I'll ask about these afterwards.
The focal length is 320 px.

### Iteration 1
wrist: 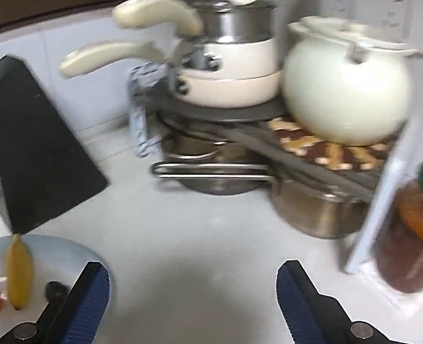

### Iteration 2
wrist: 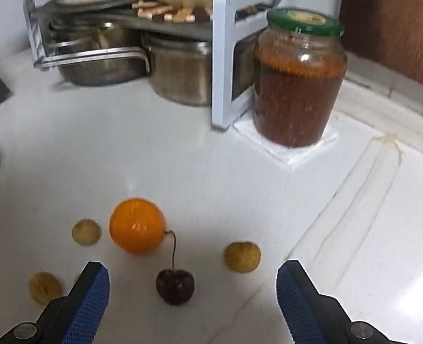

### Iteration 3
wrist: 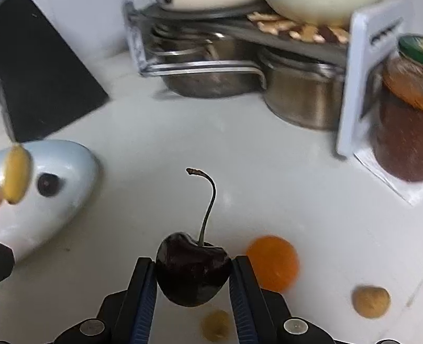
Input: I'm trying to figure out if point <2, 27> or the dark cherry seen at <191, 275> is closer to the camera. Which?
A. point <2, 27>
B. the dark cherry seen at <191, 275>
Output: B
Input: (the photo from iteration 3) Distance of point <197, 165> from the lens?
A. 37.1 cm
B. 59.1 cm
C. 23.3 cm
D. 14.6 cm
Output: A
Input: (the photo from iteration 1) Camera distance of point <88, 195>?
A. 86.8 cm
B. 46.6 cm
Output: B
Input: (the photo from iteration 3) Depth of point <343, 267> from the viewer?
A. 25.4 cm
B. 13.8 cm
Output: A
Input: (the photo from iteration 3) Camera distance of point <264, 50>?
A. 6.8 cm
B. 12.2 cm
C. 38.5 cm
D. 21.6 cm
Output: C
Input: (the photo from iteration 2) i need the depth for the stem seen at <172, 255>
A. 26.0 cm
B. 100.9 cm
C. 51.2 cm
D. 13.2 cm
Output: A
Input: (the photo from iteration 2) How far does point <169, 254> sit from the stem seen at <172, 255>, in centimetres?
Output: 0.3 cm.
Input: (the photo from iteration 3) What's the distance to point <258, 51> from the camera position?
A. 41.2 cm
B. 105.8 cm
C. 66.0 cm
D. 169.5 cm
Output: A
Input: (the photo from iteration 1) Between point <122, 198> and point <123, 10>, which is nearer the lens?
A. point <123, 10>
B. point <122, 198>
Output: A
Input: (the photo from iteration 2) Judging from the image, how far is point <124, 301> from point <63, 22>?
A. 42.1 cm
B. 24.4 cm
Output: A
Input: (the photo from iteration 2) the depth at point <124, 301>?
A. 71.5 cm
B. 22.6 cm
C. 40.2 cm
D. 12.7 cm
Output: B
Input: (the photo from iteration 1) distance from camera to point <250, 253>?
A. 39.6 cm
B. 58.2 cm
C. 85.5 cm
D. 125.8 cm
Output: A
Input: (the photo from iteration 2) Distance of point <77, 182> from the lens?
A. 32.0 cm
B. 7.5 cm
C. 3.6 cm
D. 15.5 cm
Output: A
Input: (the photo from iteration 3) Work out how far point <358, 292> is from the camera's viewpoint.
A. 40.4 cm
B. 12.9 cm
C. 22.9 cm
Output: C
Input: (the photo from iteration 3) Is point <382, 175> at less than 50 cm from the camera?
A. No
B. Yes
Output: B
